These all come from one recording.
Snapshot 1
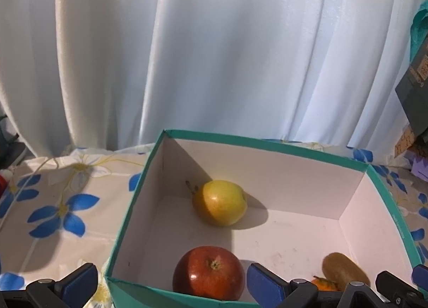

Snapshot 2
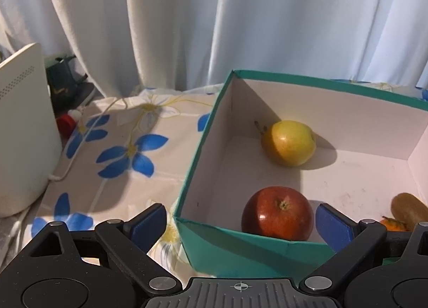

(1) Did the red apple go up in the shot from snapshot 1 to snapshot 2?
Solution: yes
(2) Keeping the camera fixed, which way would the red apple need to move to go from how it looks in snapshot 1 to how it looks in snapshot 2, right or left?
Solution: right
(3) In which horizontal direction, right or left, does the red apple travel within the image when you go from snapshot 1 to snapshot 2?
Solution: right
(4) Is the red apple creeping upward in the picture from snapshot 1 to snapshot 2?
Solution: yes
